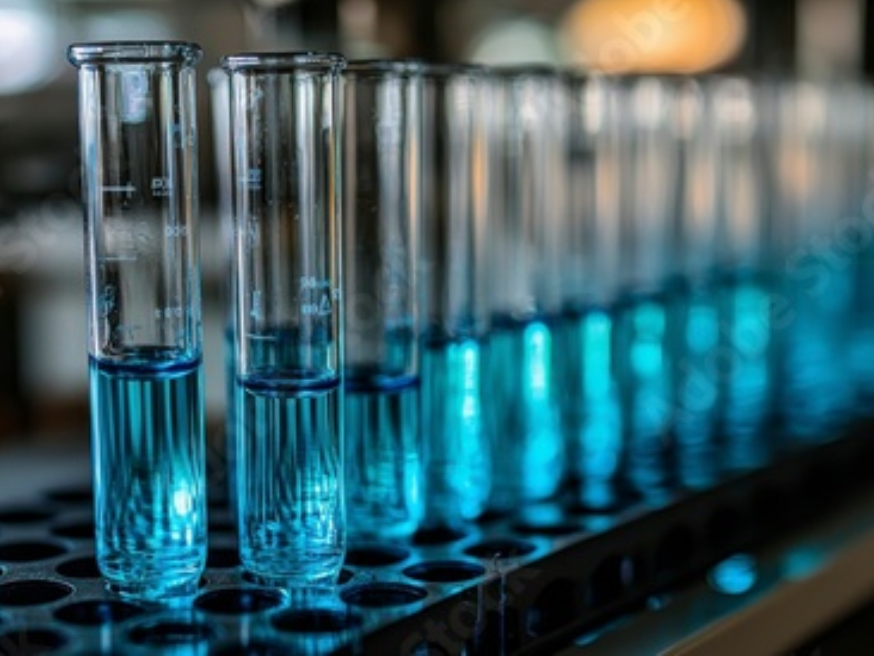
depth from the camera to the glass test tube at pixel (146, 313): 39.8 centimeters
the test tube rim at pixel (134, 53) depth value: 38.9 centimeters
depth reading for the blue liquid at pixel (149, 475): 39.4 centimeters
